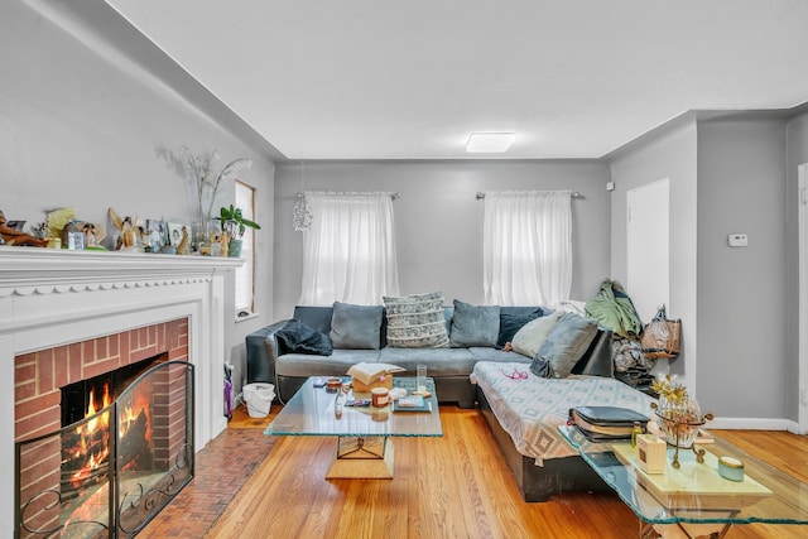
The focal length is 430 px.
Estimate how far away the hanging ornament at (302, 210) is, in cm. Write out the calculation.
Opposite edges: (301, 193), (301, 232)
True size ≈ 40.1 cm
Apparent size = 232 - 193 = 39 px
Depth = focal length * true size / apparent size = 430 * 40.1 / 39 = 442.1 cm
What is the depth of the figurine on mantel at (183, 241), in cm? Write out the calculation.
Opposite edges: (182, 226), (182, 254)
True size ≈ 18.6 cm
Apparent size = 254 - 226 = 28 px
Depth = focal length * true size / apparent size = 430 * 18.6 / 28 = 285.6 cm
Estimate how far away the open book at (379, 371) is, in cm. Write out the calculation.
Opposite edges: (348, 369), (404, 371)
True size ≈ 38.2 cm
Apparent size = sqrt((404 - 348)^2 + (371 - 369)^2) = 56 px
Depth = focal length * true size / apparent size = 430 * 38.2 / 56 = 293.3 cm
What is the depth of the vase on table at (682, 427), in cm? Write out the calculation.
Opposite edges: (678, 402), (678, 467)
True size ≈ 27.3 cm
Apparent size = 467 - 402 = 65 px
Depth = focal length * true size / apparent size = 430 * 27.3 / 65 = 180.6 cm
